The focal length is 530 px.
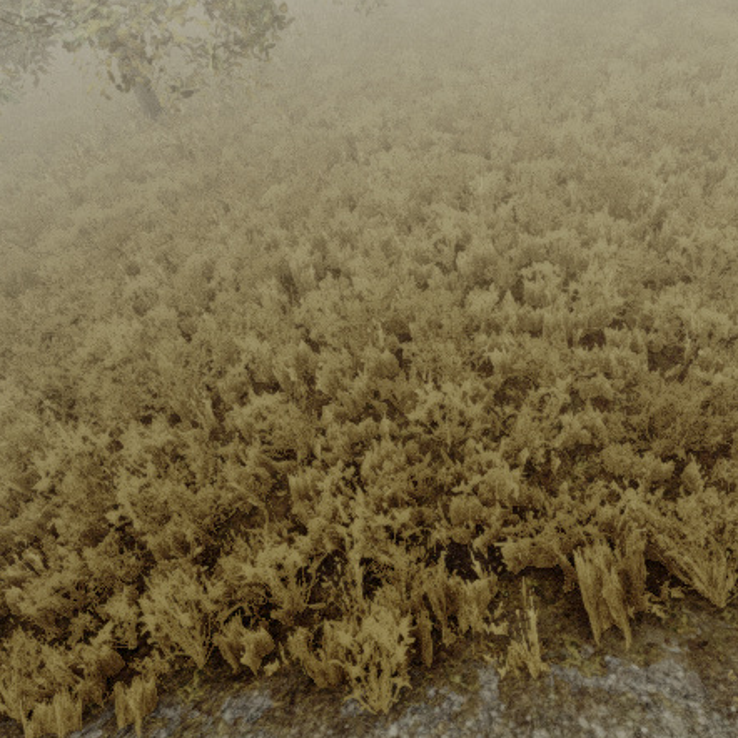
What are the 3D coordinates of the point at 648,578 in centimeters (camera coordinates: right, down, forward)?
(188, 138, 360)

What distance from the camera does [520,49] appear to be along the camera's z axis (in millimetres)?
9814

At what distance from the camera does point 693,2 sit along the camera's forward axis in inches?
380

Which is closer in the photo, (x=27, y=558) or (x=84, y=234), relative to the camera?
(x=27, y=558)

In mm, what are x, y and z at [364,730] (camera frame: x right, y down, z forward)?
(-11, 1971, 3102)

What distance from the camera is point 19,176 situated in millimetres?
11584

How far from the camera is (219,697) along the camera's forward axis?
3.64 metres

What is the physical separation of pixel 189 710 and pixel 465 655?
69.8 inches

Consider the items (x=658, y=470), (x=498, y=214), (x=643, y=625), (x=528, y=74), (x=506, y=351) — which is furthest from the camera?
(x=528, y=74)

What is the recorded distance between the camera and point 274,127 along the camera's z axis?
9813 millimetres

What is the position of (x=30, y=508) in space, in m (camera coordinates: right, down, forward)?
(-3.02, 1.22, 5.06)

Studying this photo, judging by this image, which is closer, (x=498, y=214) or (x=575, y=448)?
(x=575, y=448)

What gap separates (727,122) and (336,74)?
26.9 ft

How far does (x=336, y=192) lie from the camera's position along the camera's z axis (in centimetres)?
749

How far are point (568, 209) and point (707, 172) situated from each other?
71.3 inches

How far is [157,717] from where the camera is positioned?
11.8ft

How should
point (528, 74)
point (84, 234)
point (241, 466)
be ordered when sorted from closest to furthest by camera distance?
point (241, 466)
point (528, 74)
point (84, 234)

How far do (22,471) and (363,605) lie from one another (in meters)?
3.88

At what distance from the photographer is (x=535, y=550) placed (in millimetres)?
3717

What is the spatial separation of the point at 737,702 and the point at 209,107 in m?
12.6

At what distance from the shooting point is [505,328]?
5.07 metres

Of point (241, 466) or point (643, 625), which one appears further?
point (241, 466)

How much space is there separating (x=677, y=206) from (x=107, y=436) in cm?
664
